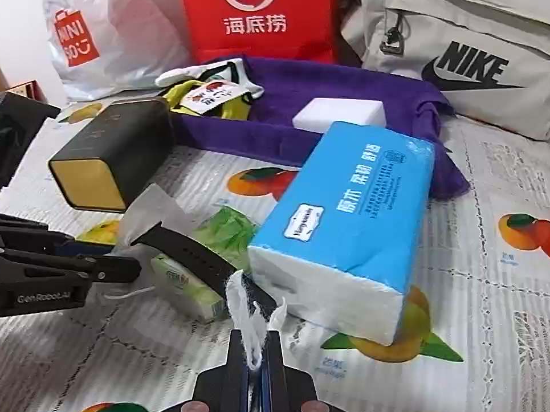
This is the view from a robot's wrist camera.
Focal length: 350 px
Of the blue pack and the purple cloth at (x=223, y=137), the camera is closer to the blue pack.
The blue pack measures 83 mm across.
